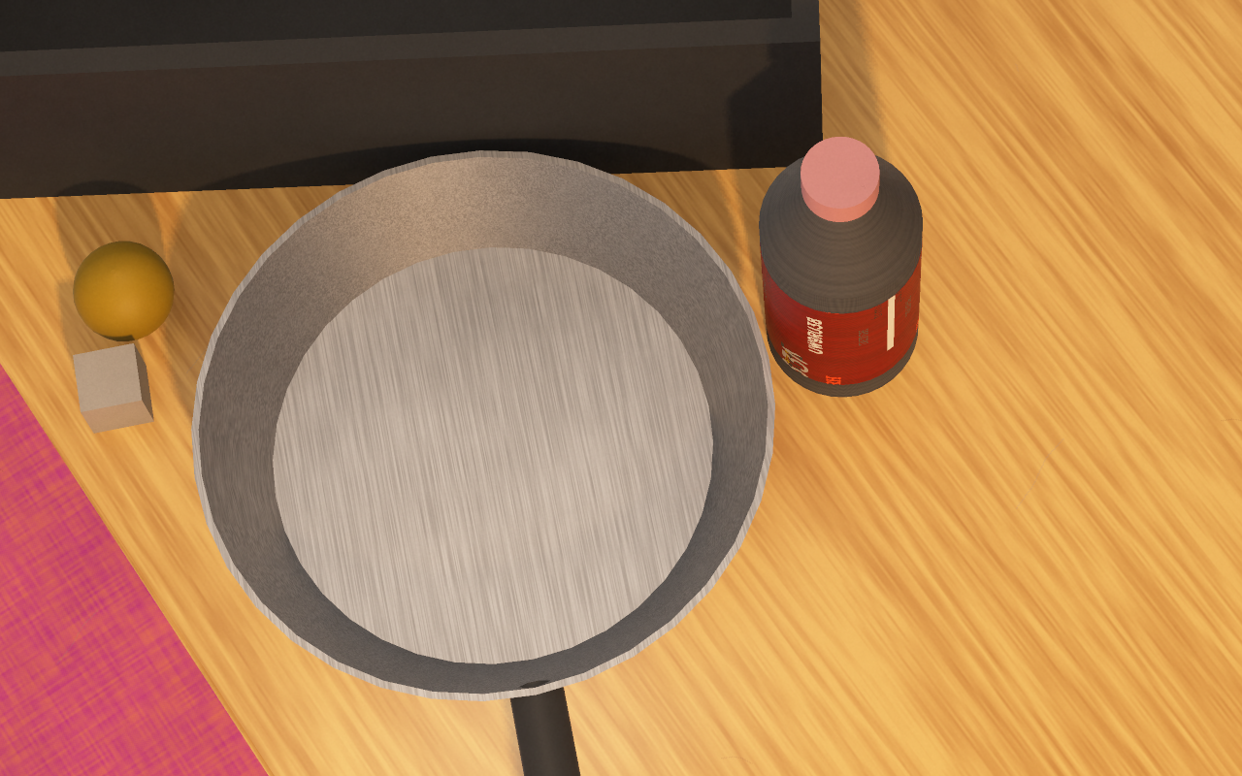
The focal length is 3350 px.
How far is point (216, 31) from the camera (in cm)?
149.0
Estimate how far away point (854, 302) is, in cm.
131.4
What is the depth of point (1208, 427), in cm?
139.7
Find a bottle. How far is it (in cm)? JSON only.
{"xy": [841, 269], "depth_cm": 130.0}
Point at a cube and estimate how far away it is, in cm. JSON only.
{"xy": [113, 388], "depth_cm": 140.7}
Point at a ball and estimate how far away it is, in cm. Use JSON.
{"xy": [123, 291], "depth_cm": 140.7}
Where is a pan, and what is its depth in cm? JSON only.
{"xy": [484, 431], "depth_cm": 141.3}
